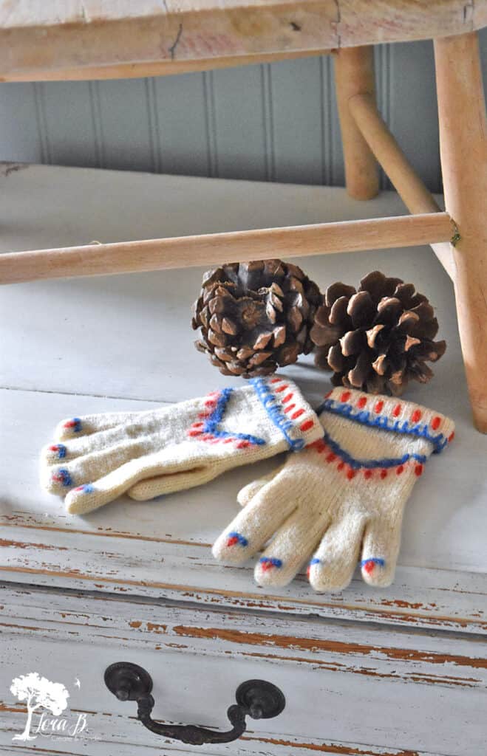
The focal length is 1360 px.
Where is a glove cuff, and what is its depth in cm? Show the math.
Pixel: (391, 415)
Edges: (324, 399), (453, 433)
Apparent span = √((453 - 324)² + (433 - 399)²) = 133 px
True span ≈ 8.2 cm
Depth = focal length · true span / apparent span = 1360 · 8.2 / 133 = 83.8 cm
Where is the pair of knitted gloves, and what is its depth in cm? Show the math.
Pixel: (281, 503)
Edges: (44, 449), (411, 485)
Apparent span = √((411 - 44)² + (485 - 449)²) = 369 px
True span ≈ 21.8 cm
Depth = focal length · true span / apparent span = 1360 · 21.8 / 369 = 80.3 cm
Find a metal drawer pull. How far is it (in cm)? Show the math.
Pixel: (193, 734)
Edges: (108, 689), (276, 716)
Apparent span = √((276 - 108)² + (716 - 689)²) = 170 px
True span ≈ 10.1 cm
Depth = focal length · true span / apparent span = 1360 · 10.1 / 170 = 80.8 cm
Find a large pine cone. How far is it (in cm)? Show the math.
Pixel: (376, 336)
Edges: (315, 319), (444, 352)
Apparent span = √((444 - 315)² + (352 - 319)²) = 133 px
True span ≈ 8.3 cm
Depth = focal length · true span / apparent span = 1360 · 8.3 / 133 = 84.9 cm
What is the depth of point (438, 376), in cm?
90.6
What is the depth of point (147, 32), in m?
0.704
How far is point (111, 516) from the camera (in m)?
0.793
